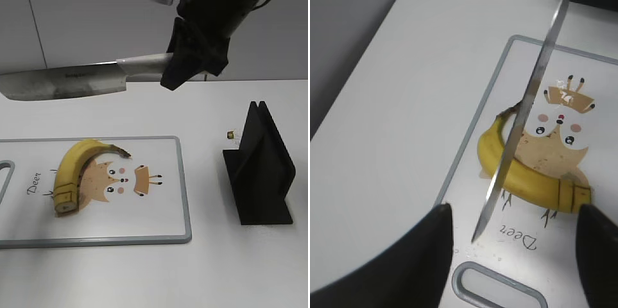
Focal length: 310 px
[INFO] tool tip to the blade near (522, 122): 30 centimeters.
